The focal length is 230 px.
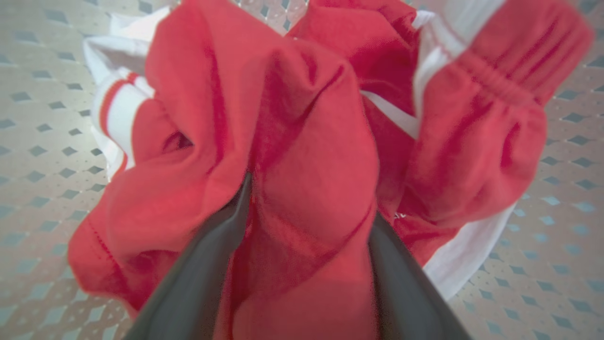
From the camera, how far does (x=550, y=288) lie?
0.111 meters

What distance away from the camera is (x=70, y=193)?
0.112 m

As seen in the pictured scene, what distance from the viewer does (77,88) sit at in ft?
0.308

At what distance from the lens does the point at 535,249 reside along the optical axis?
12.6 cm

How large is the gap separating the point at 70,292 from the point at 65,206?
41 mm

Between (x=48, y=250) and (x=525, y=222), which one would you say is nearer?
(x=48, y=250)

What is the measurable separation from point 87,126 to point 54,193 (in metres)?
0.036

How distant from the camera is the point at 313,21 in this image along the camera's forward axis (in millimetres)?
111

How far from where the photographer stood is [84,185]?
0.393ft

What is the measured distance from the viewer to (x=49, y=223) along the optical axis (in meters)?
0.101

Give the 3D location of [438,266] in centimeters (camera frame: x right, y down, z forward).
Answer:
(8.8, 6.7, 14.6)

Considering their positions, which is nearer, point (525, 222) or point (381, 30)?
point (381, 30)

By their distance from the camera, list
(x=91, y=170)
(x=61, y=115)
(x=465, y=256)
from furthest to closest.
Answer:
(x=465, y=256)
(x=91, y=170)
(x=61, y=115)

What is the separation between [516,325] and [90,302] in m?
0.215

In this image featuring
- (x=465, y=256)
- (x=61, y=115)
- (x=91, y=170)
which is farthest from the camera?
(x=465, y=256)

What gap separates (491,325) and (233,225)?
0.147 metres

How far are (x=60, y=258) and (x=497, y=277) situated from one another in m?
0.235

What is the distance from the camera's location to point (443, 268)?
0.478 feet

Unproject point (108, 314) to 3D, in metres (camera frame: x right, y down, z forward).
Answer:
(-0.100, 0.078, 0.111)

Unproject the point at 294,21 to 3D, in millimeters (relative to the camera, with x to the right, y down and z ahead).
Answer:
(-5, -80, 128)

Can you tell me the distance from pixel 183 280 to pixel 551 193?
189 mm

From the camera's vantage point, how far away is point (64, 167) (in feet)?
0.354
